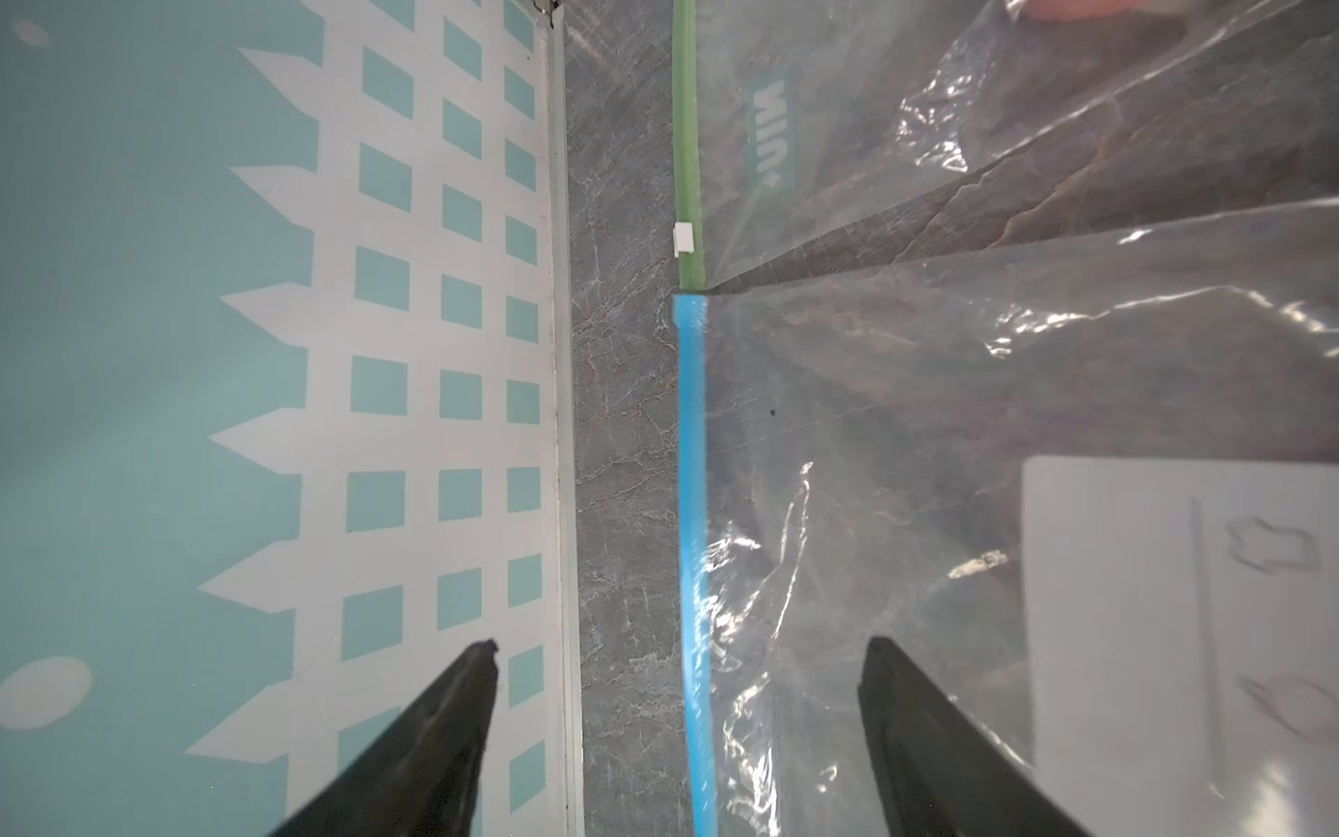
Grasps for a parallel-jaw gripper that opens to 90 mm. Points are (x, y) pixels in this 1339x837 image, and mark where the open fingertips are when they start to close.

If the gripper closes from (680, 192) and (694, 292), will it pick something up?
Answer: No

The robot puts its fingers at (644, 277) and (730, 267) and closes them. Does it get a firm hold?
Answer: No

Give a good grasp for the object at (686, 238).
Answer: [[651, 251], [729, 220]]

